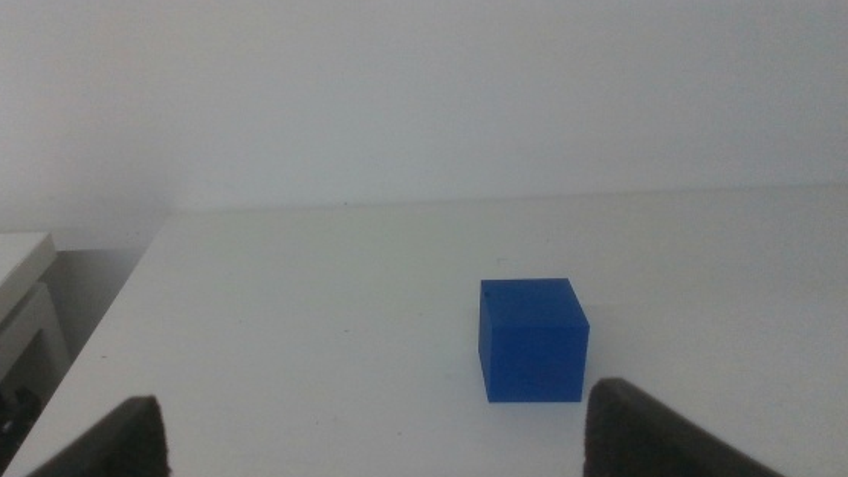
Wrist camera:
[request] Left or right of the claw is the blue cube at <534, 330>? Return JSON.
[reply] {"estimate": "right"}
[request] What's the approach distance from the fingertips to the blue cube at <534, 330>? In cm, please. Return JSON.
[reply] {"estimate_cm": 22.6}
